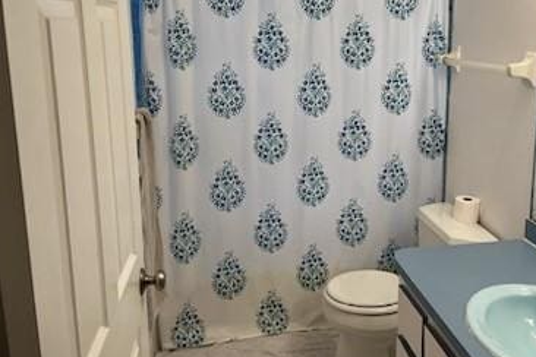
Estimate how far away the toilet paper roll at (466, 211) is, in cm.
227.9
